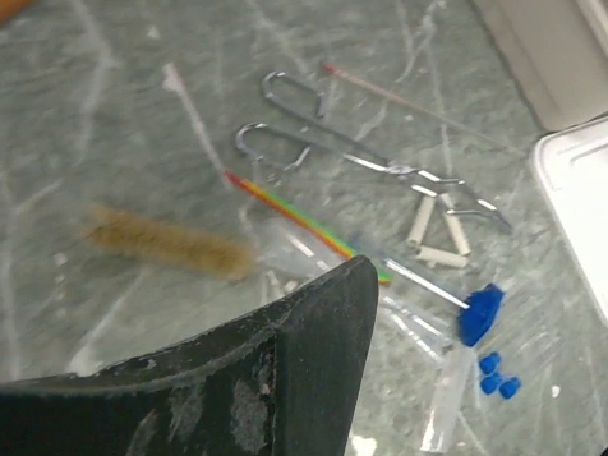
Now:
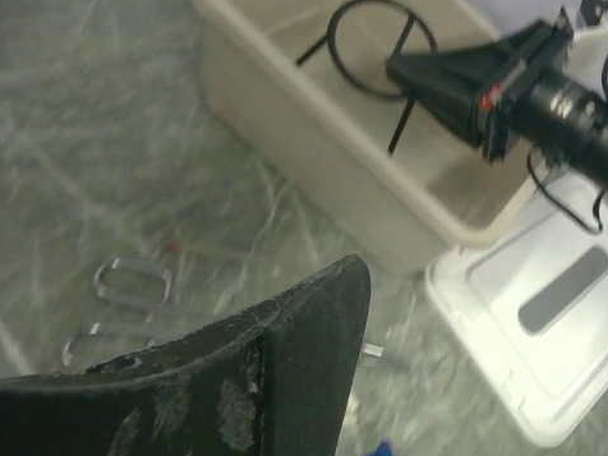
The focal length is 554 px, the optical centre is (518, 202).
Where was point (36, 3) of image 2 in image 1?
out of view
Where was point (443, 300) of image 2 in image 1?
[548, 180]
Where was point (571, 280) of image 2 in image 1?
out of view
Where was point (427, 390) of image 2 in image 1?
[525, 255]
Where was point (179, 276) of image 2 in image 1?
[330, 100]
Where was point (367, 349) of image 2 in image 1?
[479, 205]
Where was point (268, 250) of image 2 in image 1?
[404, 97]
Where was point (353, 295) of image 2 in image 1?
on the gripper
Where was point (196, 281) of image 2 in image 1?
[343, 108]
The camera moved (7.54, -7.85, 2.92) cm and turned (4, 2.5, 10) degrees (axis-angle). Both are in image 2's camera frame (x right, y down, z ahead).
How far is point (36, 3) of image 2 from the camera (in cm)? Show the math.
Same point in image 1: out of view, so can't triangulate
Estimated depth ≈ 44.5 cm
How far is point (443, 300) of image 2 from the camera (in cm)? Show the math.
Same point in image 1: (548, 180)
Lens distortion: small
Without the rotation = (548, 180) rotated by (-4, -2.5, -10) degrees = (523, 216)
Disparity in y = 216 - 300 = -84 px
Pixels from centre = 216 - 202 = 14 px
Depth = (focal length · move down - pixels from centre · move ahead) / disparity = (554 · (-7.85) - 14 · 2.92) / (-84) = (-4348.9 - 40.88) / (-84) = -4389.78 / (-84) = 52.3 cm
